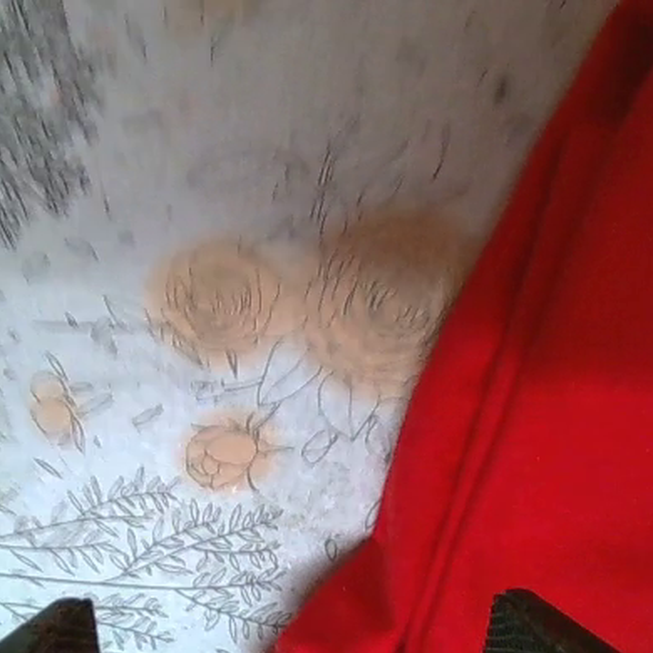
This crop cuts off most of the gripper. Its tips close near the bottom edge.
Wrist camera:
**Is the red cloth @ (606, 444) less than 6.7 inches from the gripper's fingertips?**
Yes.

